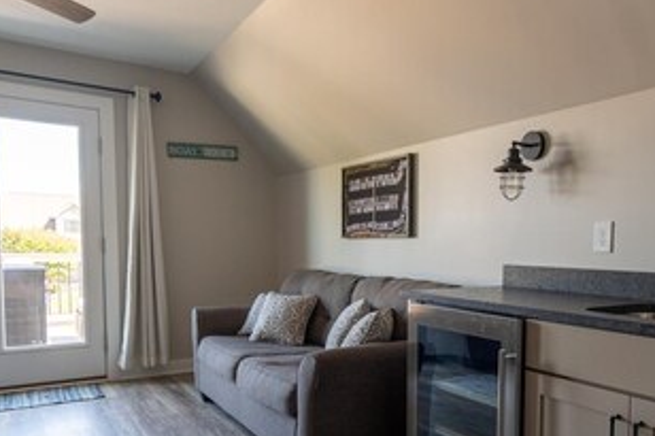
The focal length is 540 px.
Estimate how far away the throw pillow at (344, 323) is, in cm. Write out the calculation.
Edge pixels: (364, 299), (324, 348)
True size ≈ 36.3 cm
Size in pixels = √((364 − 324)² + (348 − 299)²) = 63 px
Depth = focal length × true size ÷ size in pixels = 540 × 36.3 ÷ 63 = 311.1 cm
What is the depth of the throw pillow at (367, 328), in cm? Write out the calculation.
Edge pixels: (340, 342), (394, 333)
True size ≈ 28.7 cm
Size in pixels = √((394 − 340)² + (342 − 333)²) = 55 px
Depth = focal length × true size ÷ size in pixels = 540 × 28.7 ÷ 55 = 281.8 cm
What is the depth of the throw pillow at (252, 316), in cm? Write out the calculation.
Edge pixels: (264, 291), (244, 336)
True size ≈ 35.2 cm
Size in pixels = √((264 − 244)² + (336 − 291)²) = 49 px
Depth = focal length × true size ÷ size in pixels = 540 × 35.2 ÷ 49 = 387.9 cm
